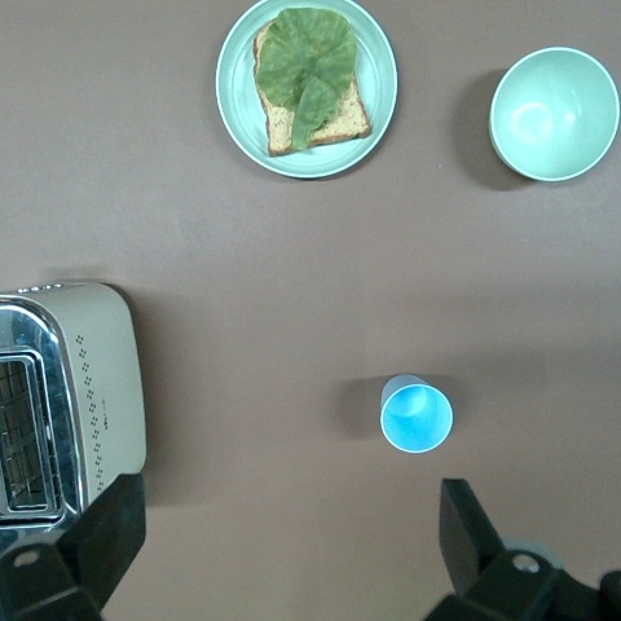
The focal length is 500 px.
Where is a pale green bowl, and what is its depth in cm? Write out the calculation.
Position in the image: (555, 109)
Edges: (555, 48), (555, 180)
Size in pixels = 180 − 48 = 132 px
Actual size ≈ 13.5 cm
Distance from the camera = focal length × actual size ÷ size in pixels = 500 × 13.5 ÷ 132 = 51.1 cm
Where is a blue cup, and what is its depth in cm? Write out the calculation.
Position in the image: (417, 414)
Edges: (416, 377), (416, 452)
Size in pixels = 452 − 377 = 75 px
Actual size ≈ 8.3 cm
Distance from the camera = focal length × actual size ÷ size in pixels = 500 × 8.3 ÷ 75 = 55.3 cm
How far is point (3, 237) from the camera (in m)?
0.59
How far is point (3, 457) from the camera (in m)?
0.46
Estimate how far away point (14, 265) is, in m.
0.60
